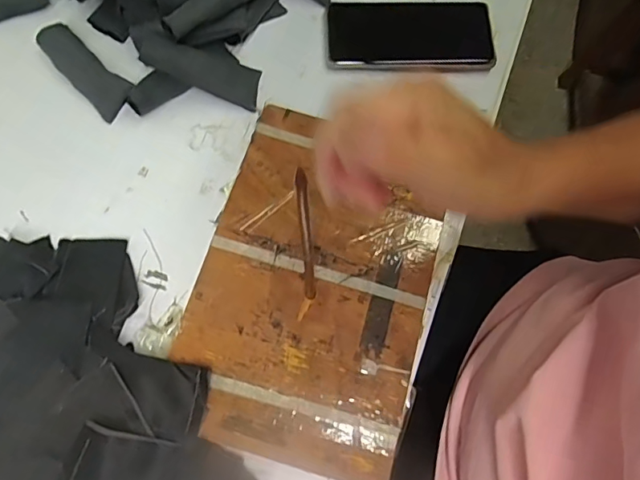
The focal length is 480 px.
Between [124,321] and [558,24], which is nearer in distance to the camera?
[124,321]

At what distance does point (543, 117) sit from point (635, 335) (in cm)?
124.5

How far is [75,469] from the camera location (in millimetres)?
320

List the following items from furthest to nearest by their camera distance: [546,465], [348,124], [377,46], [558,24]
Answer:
[558,24] → [377,46] → [546,465] → [348,124]

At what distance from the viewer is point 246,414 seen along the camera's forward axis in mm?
349

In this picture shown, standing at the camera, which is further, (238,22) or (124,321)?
(238,22)

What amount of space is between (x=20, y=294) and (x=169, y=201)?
0.423 feet

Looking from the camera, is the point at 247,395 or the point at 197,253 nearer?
the point at 247,395

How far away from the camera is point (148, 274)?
38.8cm

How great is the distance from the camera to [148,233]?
0.396 meters

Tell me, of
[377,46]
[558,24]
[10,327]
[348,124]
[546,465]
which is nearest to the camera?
[348,124]

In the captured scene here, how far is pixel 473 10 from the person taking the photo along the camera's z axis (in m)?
0.459

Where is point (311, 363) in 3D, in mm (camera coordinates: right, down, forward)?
(-6, 91, 361)

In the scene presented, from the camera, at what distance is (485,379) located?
1.201 feet

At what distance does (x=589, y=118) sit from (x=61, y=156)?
119.2 cm

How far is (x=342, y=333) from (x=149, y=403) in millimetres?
145

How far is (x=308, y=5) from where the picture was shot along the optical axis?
469 millimetres

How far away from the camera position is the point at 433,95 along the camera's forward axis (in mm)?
199

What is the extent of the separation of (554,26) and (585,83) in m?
0.200

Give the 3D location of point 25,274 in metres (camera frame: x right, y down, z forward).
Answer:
(-0.221, 0.025, 0.358)

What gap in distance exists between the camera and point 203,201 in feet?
1.331

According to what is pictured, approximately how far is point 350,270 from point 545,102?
1188 millimetres

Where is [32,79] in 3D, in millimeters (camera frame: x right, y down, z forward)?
(-263, -148, 428)
